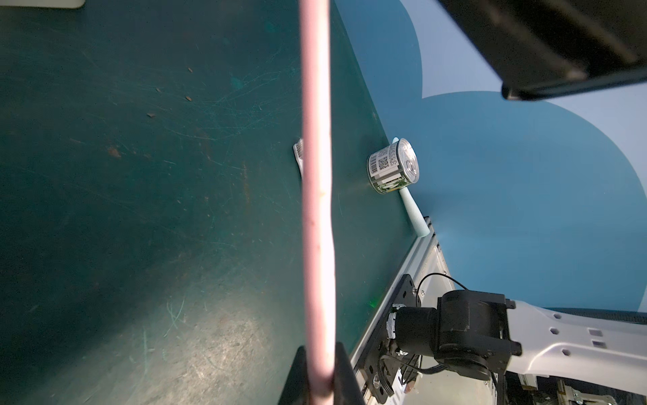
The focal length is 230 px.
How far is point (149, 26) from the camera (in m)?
0.191
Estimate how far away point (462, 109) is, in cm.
43.4
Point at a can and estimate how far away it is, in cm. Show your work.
Location: (392, 165)
Endpoints: (368, 175), (416, 157)
Size in pixels = √((416 − 368)² + (175 − 157)²) = 51 px
Actual size ≈ 8.6 cm
Depth = focal length × actual size ÷ size in pixels = 230 × 8.6 ÷ 51 = 38.8 cm
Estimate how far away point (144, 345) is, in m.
0.151
